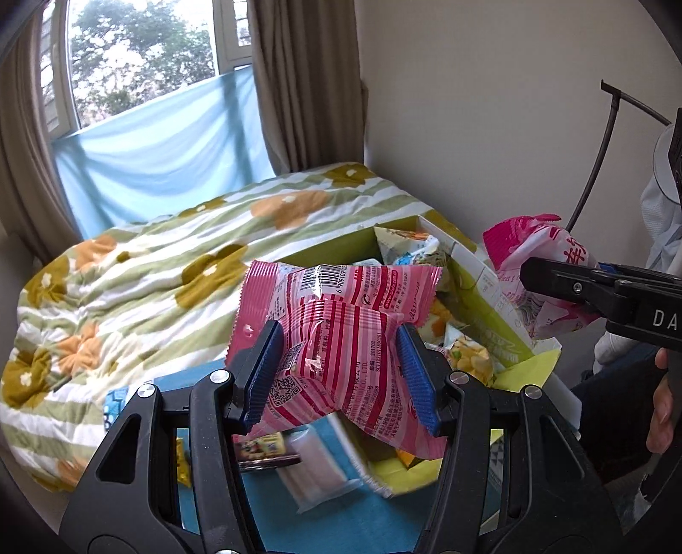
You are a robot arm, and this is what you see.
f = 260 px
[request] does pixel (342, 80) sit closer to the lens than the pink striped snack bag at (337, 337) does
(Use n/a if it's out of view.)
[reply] No
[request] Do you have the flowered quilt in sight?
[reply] Yes
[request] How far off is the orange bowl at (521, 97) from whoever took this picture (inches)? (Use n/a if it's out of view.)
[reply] n/a
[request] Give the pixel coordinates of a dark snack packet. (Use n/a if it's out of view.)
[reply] (264, 452)
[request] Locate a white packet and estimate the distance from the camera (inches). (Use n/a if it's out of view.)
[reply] (311, 473), 8.5 inches
